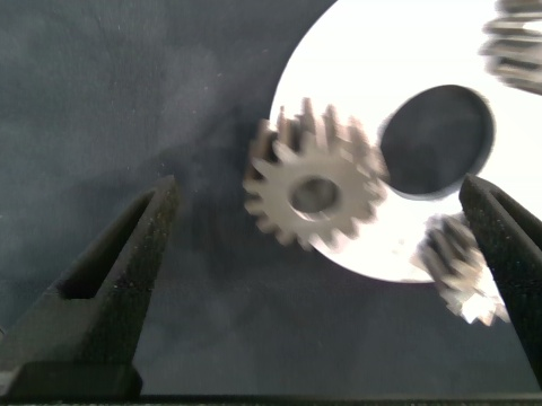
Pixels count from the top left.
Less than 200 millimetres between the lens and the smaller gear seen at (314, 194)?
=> Yes.
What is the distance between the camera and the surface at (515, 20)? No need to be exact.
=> Estimated at 116 millimetres.
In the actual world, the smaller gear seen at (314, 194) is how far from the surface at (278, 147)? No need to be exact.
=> That's roughly 21 millimetres.
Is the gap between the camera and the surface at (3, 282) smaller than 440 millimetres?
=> Yes.
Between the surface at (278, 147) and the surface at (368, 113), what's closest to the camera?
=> The surface at (278, 147) is nearer the lens.
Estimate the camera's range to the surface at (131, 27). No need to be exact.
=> Roughly 140 millimetres.
